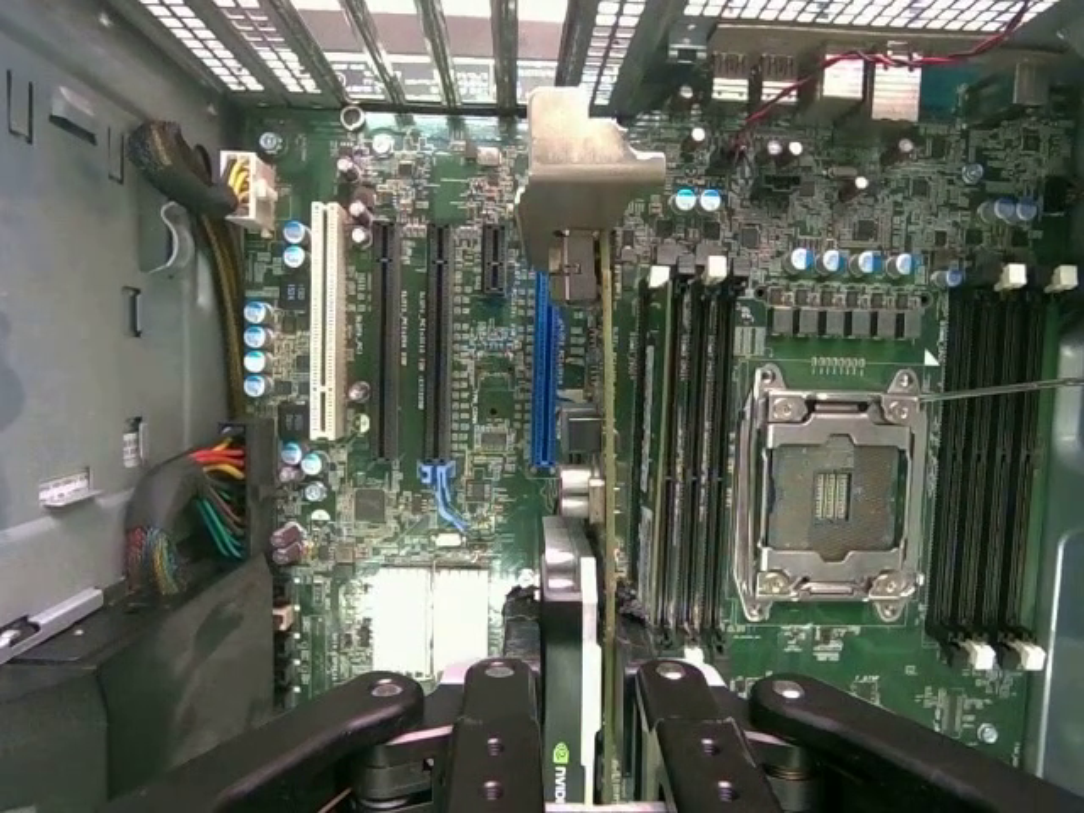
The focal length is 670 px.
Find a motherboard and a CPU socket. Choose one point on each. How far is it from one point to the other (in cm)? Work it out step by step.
Motherboard: at (818, 278), depth ≈ 26.0 cm
CPU socket: at (830, 473), depth ≈ 26.4 cm
Gap in the image plane ≈ 7.7 cm
Depth gap = 26.4 - 26.0 = 0.4 cm
Distance = √(gap in the image plane² + depth gap²) = √(7.7² + 0.4²) = 7.7 cm
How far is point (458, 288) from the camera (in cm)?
25.6
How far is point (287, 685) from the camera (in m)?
0.263
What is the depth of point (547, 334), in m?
0.256
